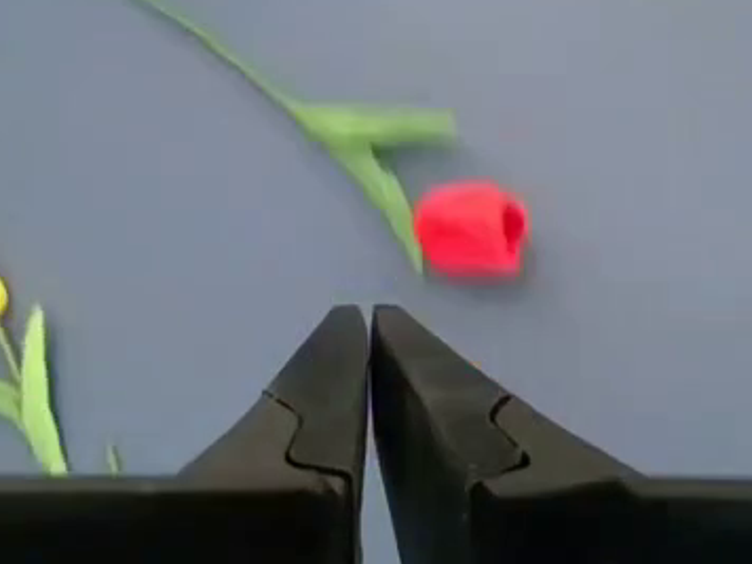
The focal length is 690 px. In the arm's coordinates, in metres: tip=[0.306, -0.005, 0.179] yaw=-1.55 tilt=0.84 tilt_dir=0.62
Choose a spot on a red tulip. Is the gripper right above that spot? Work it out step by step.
Red tulip: at (470, 233)
Spot straight below the gripper: (589, 392)
Gap right in the image ≈ -0.030 m
Gap up in the image ≈ 0.058 m
Image right, in the arm's axes = (cos(yaw), sin(yaw)) = (cos(-1.55), sin(-1.55)) = (0.021, -1.000)
Image up, in the arm's axes = (-sin(yaw), cos(yaw)) = (1.000, 0.021)
Move = gap right × image right + gap up × image up = -0.030 × (0.021, -1.000) + 0.058 × (1.000, 0.021) = (0.057, 0.031) m
Target = tip + move = (0.306, -0.005) + (0.057, 0.031) = (0.363, 0.026) m
Distance to move = √(0.057² + 0.031²) = 0.065 m
Lined up (within 0.02 m)? 0.065 ≥ 0.02, so no
